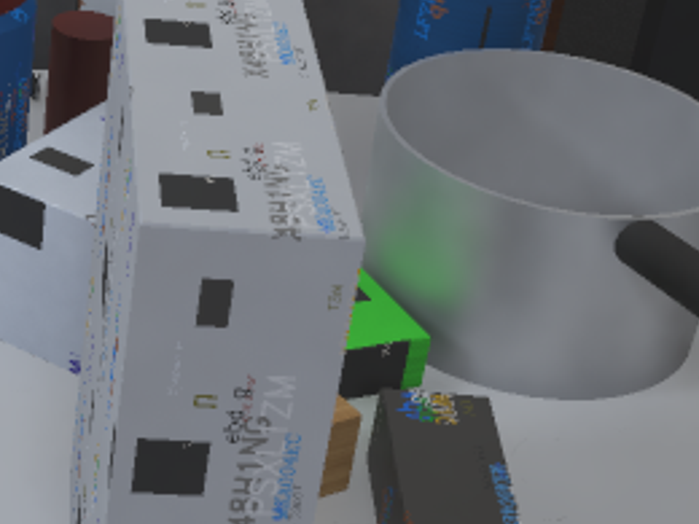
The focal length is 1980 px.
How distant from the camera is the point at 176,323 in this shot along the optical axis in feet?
1.784

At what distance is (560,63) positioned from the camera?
995 millimetres

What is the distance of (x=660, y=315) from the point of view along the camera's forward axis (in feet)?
2.931

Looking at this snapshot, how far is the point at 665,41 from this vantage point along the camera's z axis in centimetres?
237.1

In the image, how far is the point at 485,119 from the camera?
1.006m

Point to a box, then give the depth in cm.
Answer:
[202, 388], 55.6 cm

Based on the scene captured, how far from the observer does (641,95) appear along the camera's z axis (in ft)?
3.243

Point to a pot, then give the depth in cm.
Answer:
(563, 270), 86.3 cm
